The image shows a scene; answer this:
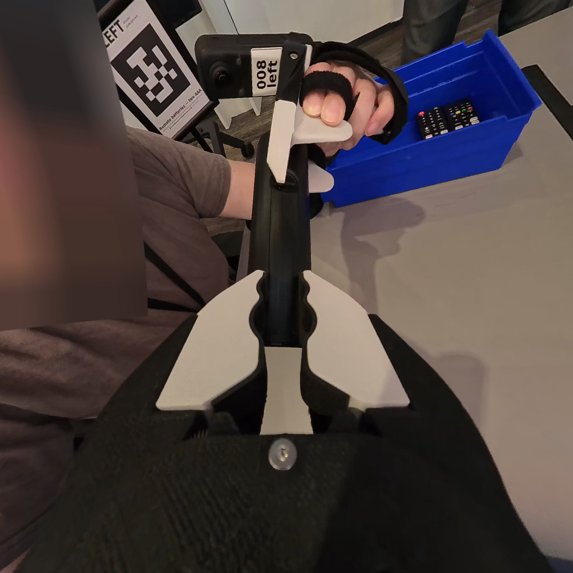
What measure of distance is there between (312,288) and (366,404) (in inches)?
2.23

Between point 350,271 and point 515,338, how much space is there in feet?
0.737

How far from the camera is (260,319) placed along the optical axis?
0.349 feet

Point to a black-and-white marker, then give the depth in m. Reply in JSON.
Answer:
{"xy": [149, 71], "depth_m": 0.698}

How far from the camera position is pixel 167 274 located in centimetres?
36.6

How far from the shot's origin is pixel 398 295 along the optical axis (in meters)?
0.363

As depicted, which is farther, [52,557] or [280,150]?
[280,150]

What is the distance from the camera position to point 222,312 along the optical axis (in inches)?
3.83

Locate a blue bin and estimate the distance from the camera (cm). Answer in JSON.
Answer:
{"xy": [465, 155], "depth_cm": 36.1}

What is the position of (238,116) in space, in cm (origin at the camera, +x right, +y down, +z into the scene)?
(-49.6, -176.8, 250.5)

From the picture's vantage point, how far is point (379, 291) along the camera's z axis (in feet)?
1.242

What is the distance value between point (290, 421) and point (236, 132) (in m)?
2.687

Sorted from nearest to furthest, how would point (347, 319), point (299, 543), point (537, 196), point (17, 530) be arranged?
point (299, 543) → point (347, 319) → point (17, 530) → point (537, 196)

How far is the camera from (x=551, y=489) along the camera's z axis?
0.753 feet

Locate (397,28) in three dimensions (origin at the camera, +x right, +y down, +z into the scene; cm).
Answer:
(93.6, -218.0, 202.9)

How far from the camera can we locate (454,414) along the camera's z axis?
0.061m

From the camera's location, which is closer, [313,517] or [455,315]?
[313,517]

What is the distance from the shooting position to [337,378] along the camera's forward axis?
0.230ft

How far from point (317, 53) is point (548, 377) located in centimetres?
40.3
